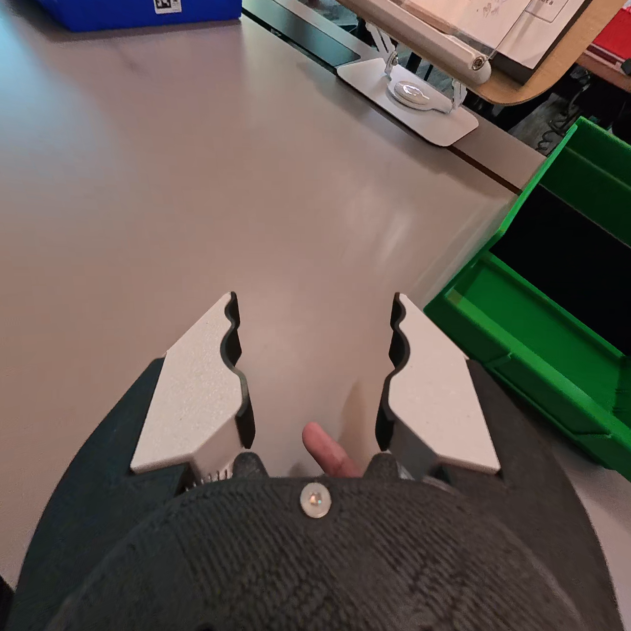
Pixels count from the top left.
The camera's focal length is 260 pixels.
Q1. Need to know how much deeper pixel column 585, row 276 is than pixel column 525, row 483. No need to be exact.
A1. 20 cm.

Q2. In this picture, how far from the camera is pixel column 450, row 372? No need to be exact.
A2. 8 cm.

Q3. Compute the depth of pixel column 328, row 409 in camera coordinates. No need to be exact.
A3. 19 cm.

